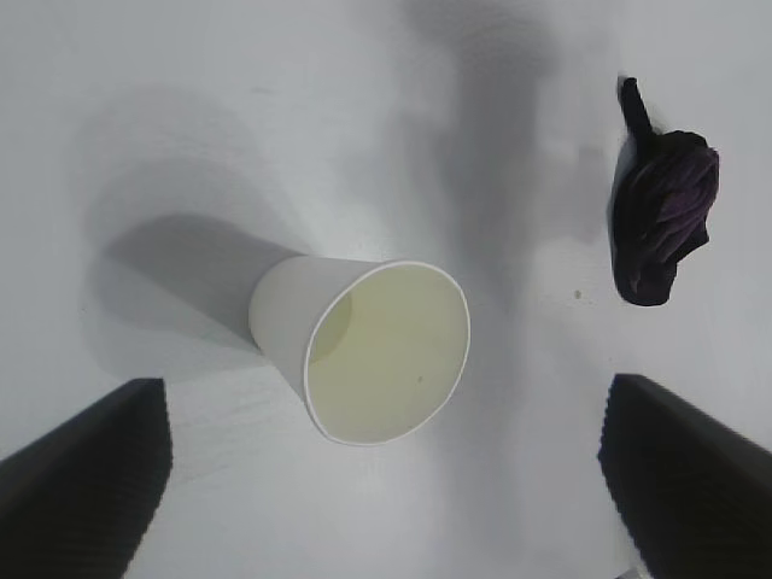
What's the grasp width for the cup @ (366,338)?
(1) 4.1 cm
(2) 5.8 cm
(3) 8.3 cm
3
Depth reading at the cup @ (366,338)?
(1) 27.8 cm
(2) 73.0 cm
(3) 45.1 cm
1
